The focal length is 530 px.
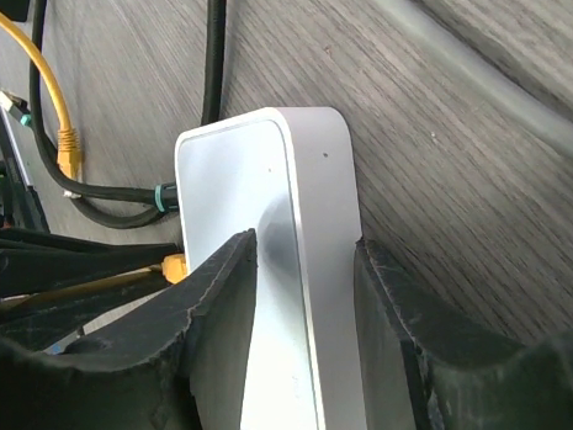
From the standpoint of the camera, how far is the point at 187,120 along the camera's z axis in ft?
0.750

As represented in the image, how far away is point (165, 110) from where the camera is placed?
9.64 inches

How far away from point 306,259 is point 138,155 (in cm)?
16.2

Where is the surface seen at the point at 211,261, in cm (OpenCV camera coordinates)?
(-1.7, 1.0, 12.2)

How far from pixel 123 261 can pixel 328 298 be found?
0.111 m

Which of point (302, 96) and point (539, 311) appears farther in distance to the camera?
point (302, 96)

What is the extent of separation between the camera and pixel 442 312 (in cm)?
9.0

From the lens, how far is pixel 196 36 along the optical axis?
0.705 feet

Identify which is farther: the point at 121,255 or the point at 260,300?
the point at 121,255

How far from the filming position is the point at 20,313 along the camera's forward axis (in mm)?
197

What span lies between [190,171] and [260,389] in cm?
7.6

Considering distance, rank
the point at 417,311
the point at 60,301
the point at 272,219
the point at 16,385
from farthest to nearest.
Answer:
1. the point at 60,301
2. the point at 272,219
3. the point at 417,311
4. the point at 16,385

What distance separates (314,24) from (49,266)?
13.1 centimetres

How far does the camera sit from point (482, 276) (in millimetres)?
123

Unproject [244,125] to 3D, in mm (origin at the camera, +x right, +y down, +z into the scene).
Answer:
(-12, -26, 156)

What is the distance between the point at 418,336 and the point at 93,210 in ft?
0.942

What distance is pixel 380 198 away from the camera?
14.6 cm

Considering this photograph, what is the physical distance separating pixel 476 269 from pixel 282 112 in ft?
0.210

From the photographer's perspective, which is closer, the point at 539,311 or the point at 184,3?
the point at 539,311

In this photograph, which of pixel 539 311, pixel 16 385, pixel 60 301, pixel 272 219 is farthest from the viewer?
pixel 60 301

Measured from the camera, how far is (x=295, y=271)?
0.145 meters

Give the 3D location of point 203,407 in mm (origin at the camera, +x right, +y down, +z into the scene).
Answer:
(-13, 30, 85)

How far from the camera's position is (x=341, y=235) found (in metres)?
0.148
